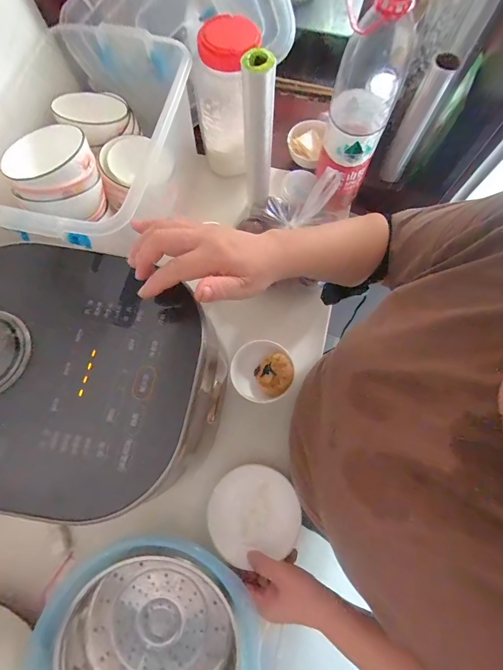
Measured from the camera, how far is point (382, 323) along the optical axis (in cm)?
28.5

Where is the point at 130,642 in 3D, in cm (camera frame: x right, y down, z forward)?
(-15.7, 40.1, 40.5)

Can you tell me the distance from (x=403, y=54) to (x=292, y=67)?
243mm

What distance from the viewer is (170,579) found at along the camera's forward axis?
417 millimetres

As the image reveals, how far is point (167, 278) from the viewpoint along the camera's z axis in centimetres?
26.1

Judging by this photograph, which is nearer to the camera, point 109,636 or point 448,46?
point 109,636

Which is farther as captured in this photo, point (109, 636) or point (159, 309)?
point (109, 636)

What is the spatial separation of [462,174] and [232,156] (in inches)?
18.28

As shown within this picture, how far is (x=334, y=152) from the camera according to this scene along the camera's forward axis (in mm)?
476

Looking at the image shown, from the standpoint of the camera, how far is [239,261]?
10.50 inches

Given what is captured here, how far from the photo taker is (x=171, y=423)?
0.286 m

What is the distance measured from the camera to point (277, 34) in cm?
56.7

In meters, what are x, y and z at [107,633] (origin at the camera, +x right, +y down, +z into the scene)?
(-0.188, 0.388, 0.406)

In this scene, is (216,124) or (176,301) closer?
(176,301)

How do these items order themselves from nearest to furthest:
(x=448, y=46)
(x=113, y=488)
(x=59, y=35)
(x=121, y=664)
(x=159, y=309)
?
(x=113, y=488)
(x=159, y=309)
(x=121, y=664)
(x=448, y=46)
(x=59, y=35)

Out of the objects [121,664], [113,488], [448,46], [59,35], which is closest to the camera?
[113,488]

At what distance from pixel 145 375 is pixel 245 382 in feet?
0.720

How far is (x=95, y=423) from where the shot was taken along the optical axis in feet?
0.915

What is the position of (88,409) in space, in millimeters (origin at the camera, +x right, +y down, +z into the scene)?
(-148, 68, 282)

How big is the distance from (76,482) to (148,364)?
11.4 centimetres

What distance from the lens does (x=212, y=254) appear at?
0.841 ft

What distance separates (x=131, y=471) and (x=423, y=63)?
28.35 inches

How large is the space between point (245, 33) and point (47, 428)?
569 millimetres
